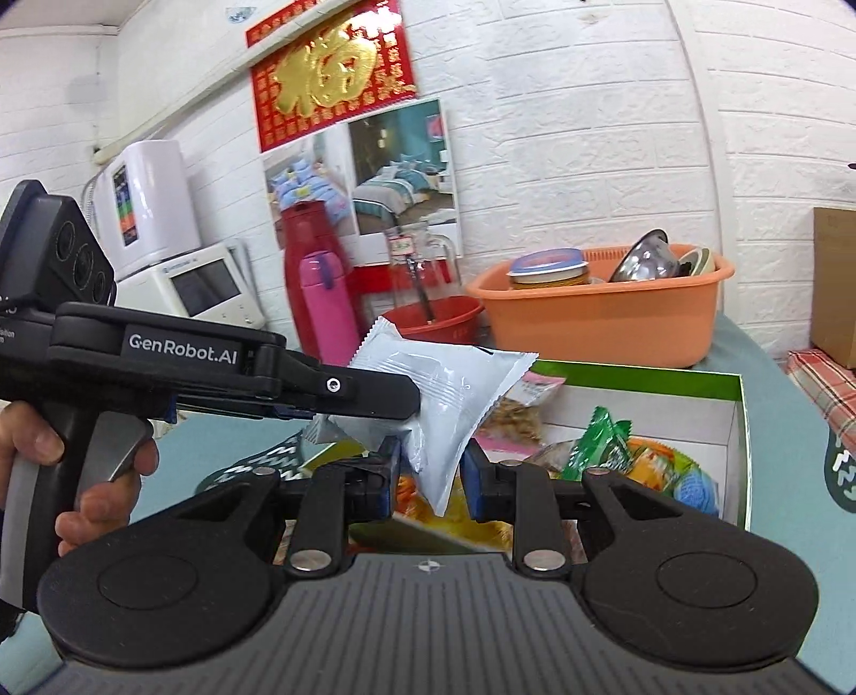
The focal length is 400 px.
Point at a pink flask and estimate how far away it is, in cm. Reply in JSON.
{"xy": [322, 273], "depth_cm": 53.7}
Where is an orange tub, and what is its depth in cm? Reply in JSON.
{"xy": [652, 322], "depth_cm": 36.9}
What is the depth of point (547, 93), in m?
0.52
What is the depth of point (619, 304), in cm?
37.1
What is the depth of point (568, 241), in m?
0.61
